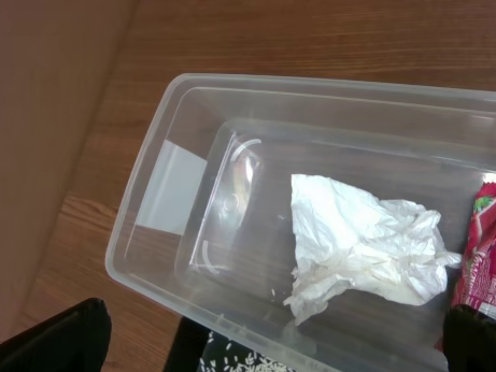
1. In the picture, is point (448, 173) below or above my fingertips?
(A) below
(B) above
(B)
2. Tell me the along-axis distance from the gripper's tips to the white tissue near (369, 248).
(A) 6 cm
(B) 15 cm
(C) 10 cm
(B)
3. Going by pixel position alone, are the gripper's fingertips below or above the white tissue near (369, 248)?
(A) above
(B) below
(B)
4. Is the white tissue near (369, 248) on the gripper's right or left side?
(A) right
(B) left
(A)
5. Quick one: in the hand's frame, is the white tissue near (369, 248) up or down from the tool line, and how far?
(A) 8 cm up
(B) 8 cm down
(B)
